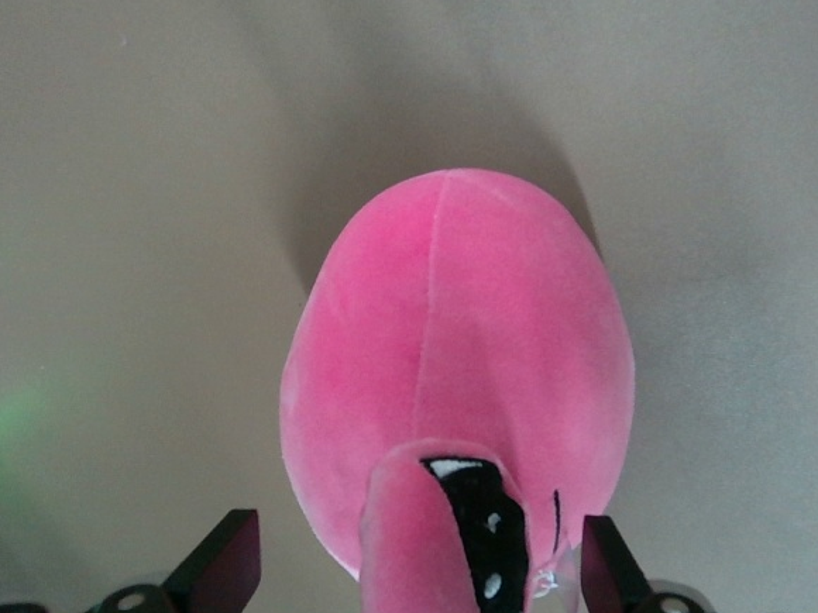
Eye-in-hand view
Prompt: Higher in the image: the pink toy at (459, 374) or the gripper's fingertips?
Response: the pink toy at (459, 374)

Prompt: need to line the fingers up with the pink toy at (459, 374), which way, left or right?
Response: right

